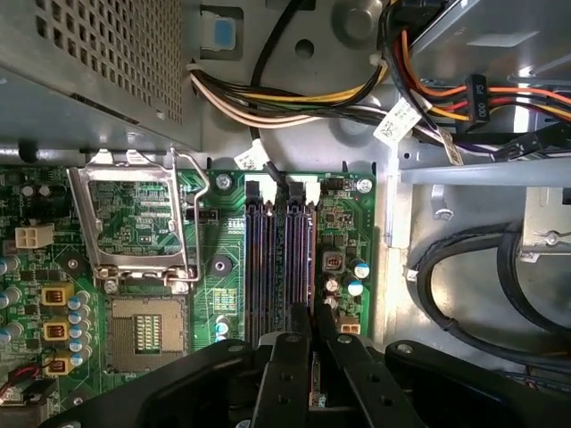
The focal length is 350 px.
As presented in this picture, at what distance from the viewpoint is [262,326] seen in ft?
0.586

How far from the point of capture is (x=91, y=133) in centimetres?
10.9

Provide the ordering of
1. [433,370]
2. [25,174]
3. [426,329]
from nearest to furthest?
[433,370], [25,174], [426,329]

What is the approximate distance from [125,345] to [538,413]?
0.584 feet

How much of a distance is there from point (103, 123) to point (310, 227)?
0.101 meters

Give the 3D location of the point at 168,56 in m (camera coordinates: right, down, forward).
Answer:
(-0.042, -0.057, 0.124)

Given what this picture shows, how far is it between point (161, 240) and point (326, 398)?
4.35 inches

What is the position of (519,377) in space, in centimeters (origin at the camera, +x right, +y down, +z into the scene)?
(13.1, 9.0, 19.6)

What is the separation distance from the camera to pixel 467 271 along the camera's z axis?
0.686 feet

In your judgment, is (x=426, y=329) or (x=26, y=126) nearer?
(x=26, y=126)

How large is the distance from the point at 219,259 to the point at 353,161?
88 millimetres

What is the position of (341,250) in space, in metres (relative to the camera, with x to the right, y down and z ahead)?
(0.029, 0.017, 0.184)

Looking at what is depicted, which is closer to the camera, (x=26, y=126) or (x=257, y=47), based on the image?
(x=26, y=126)

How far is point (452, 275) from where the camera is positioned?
8.21 inches

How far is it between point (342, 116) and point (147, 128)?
106 mm

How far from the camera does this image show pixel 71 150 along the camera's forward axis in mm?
179

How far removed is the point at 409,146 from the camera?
0.187 metres

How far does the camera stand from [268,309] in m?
0.176

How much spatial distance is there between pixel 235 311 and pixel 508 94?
6.79 inches

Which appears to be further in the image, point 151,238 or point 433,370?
point 151,238

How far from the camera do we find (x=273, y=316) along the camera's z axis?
0.578 ft

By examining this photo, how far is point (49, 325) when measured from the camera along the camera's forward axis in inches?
6.80

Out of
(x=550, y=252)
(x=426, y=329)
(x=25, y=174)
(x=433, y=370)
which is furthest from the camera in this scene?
(x=426, y=329)
